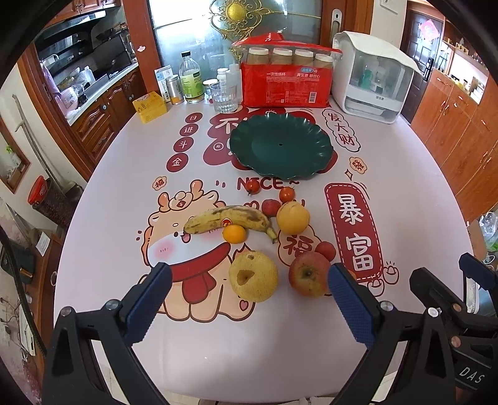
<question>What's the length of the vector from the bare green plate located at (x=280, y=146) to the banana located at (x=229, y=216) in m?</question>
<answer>roughly 0.221 meters</answer>
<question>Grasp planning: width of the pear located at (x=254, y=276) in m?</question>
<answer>roughly 0.066 meters</answer>
